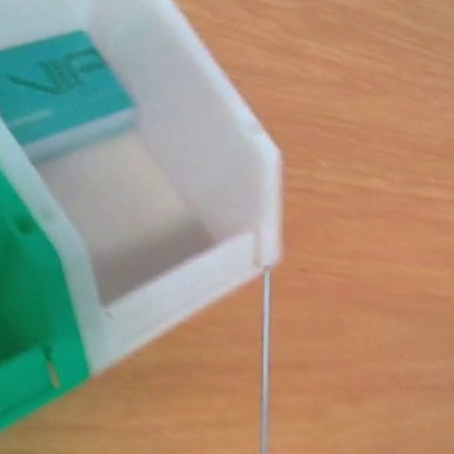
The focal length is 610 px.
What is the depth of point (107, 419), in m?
0.293
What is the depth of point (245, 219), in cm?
32.0
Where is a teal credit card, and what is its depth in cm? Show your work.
Position in the image: (55, 89)
Endpoints: (34, 42), (71, 148)
Size in pixels = sqrt((71 - 34)^2 + (148 - 42)^2) = 112 px
Real size: about 5.8 cm
Depth = focal length * real size / size in pixels = 610 * 5.8 / 112 = 31.6 cm
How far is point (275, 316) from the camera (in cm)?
35.4
